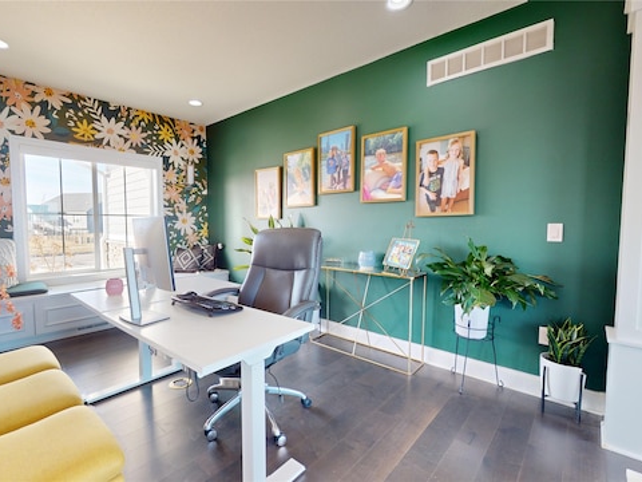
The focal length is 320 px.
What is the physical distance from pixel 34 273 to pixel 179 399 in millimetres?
2430

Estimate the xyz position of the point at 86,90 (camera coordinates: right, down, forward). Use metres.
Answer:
(-2.44, -1.56, 3.05)

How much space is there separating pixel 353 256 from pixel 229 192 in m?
2.06

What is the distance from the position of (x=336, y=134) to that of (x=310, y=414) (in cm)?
236

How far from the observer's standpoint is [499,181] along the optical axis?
2.34m

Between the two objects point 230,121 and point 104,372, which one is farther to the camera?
point 230,121

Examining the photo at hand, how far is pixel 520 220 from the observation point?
2279mm

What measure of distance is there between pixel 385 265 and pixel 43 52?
3.27 m

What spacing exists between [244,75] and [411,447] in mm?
3134

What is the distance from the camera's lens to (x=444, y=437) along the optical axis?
70.9 inches

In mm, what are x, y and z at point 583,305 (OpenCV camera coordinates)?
(1564, 391, 2117)

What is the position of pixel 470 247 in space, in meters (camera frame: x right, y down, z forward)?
(0.96, 0.04, 2.21)

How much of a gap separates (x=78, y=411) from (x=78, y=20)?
244 cm

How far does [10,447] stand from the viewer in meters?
0.83

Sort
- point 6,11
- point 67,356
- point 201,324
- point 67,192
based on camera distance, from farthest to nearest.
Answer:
point 67,192 → point 67,356 → point 6,11 → point 201,324

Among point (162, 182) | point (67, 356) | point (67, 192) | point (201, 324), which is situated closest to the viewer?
point (201, 324)

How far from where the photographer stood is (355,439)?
173 cm

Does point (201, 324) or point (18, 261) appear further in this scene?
point (18, 261)

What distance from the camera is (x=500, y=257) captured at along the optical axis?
2216 mm

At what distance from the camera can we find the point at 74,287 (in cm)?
305

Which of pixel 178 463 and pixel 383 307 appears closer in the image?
pixel 178 463

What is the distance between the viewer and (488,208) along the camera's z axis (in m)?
2.38

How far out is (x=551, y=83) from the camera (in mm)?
2152
